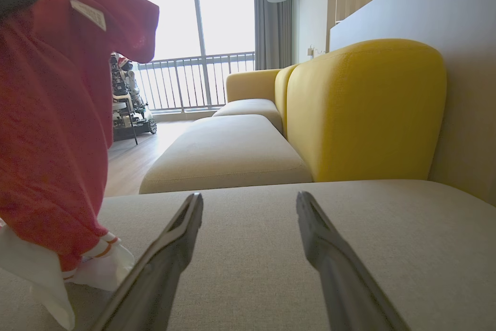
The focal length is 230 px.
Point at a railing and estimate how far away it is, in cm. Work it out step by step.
Location: (172, 81)
Edges: (194, 57), (198, 109)
Apparent size = sqrt((198 - 194)^2 + (109 - 57)^2) = 52 px
Real size ≈ 74.3 cm
Distance from the camera = focal length * real size / apparent size = 230 * 74.3 / 52 = 328.6 cm
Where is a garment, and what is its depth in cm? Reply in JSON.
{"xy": [40, 137], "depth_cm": 16.8}
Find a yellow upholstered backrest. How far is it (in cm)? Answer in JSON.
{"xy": [366, 91], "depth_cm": 55.8}
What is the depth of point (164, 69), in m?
3.422
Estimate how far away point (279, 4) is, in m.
2.926
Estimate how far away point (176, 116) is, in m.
3.521
